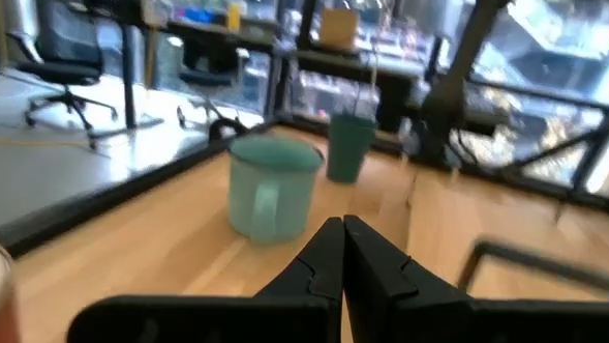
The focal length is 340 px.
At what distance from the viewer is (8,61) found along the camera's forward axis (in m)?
2.751

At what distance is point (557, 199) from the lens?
0.661 metres

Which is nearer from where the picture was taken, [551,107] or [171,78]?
[551,107]

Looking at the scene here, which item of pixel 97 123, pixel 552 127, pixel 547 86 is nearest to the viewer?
pixel 552 127

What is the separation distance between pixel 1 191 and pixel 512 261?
225.2cm

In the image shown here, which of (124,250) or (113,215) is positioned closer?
(124,250)

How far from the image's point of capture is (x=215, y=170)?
0.533m

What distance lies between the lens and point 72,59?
240.7 centimetres

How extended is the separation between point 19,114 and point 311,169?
3093mm

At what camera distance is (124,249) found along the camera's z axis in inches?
13.33

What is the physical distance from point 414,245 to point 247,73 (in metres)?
2.885

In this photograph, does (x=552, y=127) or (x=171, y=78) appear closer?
(x=552, y=127)

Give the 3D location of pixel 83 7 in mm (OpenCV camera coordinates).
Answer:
(-1278, -943, 1947)

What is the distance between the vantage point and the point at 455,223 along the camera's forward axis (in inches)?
16.15

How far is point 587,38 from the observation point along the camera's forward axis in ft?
6.495

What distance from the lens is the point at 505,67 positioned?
2.155m

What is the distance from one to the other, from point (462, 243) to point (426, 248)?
0.179ft

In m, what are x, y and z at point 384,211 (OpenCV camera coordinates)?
(0.119, 0.061, 0.499)

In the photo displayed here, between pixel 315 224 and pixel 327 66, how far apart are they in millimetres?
858

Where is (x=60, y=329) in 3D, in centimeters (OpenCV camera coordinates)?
(-18.2, 11.8, 25.1)

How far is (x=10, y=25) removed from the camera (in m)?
2.720

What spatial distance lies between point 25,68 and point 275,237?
2559 millimetres

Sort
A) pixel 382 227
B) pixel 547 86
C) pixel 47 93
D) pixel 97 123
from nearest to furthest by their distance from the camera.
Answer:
pixel 382 227 → pixel 547 86 → pixel 97 123 → pixel 47 93
